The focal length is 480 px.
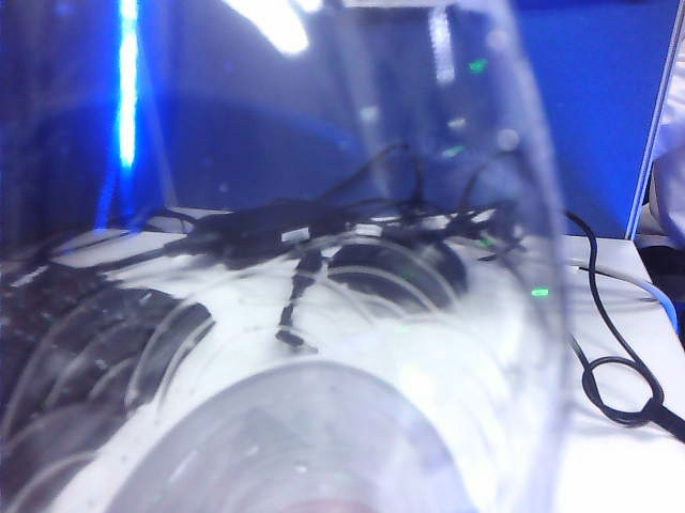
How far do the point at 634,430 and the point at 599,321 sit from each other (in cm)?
10.2

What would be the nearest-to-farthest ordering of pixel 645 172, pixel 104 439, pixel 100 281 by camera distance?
pixel 104 439 → pixel 100 281 → pixel 645 172

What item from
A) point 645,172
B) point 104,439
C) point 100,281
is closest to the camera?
point 104,439

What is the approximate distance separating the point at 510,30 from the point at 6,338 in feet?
1.46

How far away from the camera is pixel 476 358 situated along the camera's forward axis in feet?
0.99

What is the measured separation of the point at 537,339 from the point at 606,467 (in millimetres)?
92

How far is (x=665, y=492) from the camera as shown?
245 mm

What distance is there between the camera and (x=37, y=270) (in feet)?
1.11

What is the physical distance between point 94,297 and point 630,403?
0.34 m

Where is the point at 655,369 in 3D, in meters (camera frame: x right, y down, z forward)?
(0.198, 0.073, 0.319)

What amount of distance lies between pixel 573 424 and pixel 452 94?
0.32m

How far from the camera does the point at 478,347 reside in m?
0.31

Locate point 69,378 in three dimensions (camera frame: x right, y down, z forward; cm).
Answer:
(-14.8, 6.4, 25.6)

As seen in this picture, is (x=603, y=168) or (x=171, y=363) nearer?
(x=171, y=363)

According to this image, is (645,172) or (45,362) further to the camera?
(645,172)

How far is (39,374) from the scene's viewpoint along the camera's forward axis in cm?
25.4

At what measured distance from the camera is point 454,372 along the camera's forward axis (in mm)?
288

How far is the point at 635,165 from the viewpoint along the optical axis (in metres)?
0.43

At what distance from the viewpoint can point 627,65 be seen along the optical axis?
403mm

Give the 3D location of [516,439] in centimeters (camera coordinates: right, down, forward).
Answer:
(9.0, 10.0, 26.8)

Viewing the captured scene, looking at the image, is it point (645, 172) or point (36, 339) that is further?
point (645, 172)

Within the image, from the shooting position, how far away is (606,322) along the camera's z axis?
349 mm

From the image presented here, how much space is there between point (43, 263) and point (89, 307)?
7.5 centimetres
